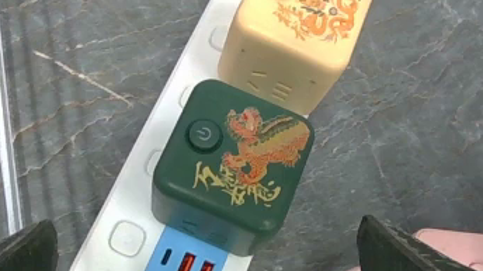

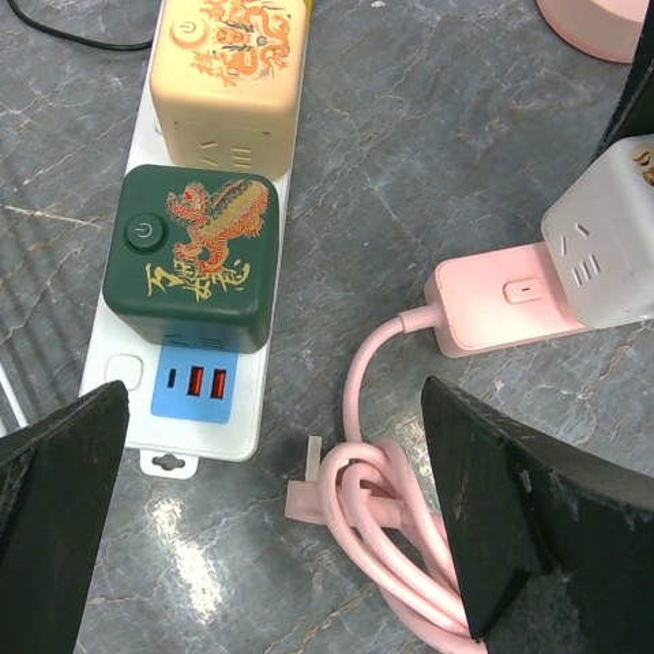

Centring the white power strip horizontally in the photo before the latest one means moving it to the right.
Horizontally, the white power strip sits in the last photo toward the left.
